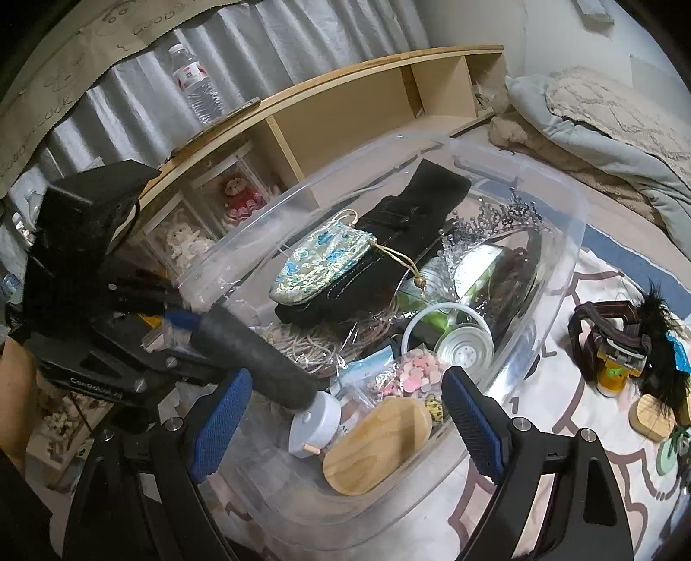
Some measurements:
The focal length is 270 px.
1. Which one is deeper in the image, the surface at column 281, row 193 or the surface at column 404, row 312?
the surface at column 281, row 193
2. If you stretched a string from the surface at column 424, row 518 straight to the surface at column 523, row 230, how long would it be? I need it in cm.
33.5 centimeters
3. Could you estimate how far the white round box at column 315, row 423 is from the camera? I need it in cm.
18.8 centimeters
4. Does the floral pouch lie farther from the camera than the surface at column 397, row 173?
no
